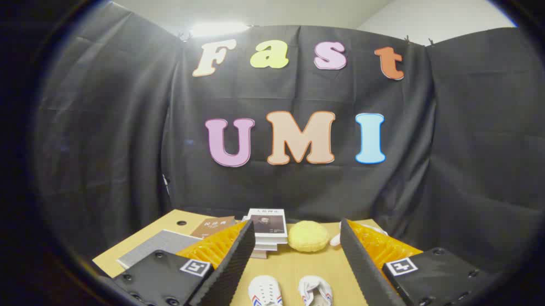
The camera sees point [219, 42] at a depth of 98cm.
The camera sees the wooden table at [299, 277] at a depth of 43cm.
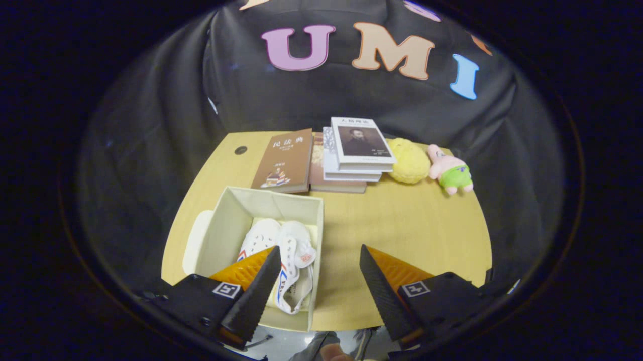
The camera sees the open storage box at [229, 225] at a depth of 29cm.
The camera sees the counter at [402, 225] at a depth of 39cm.
